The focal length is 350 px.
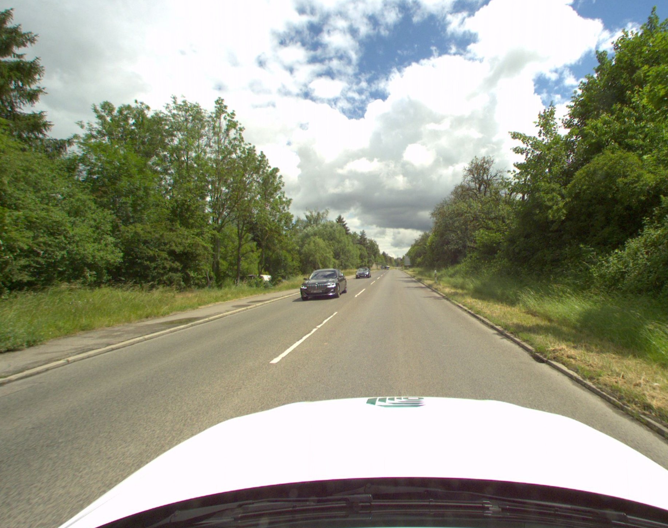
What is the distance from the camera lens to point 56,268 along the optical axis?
1621 centimetres

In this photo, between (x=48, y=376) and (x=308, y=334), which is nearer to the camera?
(x=48, y=376)

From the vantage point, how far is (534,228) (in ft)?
47.5

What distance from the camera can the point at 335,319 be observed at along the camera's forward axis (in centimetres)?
1036

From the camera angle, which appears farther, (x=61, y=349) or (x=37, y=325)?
(x=37, y=325)

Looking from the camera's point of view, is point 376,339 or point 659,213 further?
point 659,213

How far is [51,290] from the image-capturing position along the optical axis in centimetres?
1477

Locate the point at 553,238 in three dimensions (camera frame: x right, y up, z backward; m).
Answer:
(9.81, 1.14, -14.30)

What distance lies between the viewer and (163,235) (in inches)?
808

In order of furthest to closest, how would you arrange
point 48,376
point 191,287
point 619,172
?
1. point 191,287
2. point 619,172
3. point 48,376

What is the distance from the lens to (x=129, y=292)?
16430 millimetres

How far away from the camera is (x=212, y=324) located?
11.8m

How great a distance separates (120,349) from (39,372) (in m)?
1.76

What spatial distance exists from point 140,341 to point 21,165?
26.3 ft

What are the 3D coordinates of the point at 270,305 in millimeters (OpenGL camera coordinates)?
(-2738, -1886, -16803)

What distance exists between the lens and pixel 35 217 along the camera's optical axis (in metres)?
13.0

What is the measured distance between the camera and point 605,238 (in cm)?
1167

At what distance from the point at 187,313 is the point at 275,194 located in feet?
81.0

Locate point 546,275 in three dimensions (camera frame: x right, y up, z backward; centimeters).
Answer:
(920, -50, -1386)

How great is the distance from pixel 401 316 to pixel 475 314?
2176 millimetres

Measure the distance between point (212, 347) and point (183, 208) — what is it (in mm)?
16601

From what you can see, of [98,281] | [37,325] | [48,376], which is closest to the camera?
[48,376]

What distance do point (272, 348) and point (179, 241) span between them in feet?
52.6
